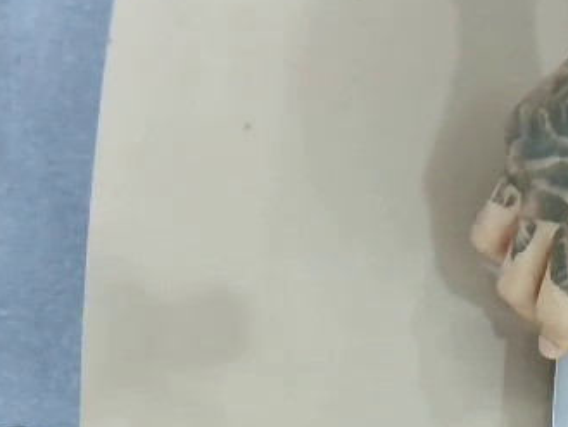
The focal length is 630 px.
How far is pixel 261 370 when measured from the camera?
0.329 meters

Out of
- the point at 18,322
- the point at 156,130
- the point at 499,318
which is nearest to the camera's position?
the point at 156,130

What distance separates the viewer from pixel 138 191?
32.0 centimetres

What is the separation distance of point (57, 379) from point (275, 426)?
3.239ft

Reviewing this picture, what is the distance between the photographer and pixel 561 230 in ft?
0.839

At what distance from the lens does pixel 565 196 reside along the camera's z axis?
9.86 inches

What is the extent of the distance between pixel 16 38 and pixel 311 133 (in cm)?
105.3

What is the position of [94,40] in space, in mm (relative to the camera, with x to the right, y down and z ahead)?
(-376, -351, 1186)

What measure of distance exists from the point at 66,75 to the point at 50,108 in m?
0.072

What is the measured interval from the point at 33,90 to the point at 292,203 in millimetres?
1012

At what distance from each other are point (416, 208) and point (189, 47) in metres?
0.149

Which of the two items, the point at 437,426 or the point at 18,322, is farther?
the point at 18,322

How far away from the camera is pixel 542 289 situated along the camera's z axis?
0.870ft

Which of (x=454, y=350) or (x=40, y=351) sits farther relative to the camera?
(x=40, y=351)

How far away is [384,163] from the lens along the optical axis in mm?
335

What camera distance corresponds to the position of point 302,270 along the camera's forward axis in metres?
0.331

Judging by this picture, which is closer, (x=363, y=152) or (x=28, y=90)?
(x=363, y=152)

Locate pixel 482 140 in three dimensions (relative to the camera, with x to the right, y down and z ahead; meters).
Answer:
(0.111, -0.043, 0.341)

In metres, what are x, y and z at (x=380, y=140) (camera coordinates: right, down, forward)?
(0.052, -0.040, 0.335)

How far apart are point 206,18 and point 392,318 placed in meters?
0.191

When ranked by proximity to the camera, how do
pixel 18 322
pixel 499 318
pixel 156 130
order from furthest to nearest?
pixel 18 322, pixel 499 318, pixel 156 130

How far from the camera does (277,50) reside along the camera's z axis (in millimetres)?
328

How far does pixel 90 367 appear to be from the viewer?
0.319m
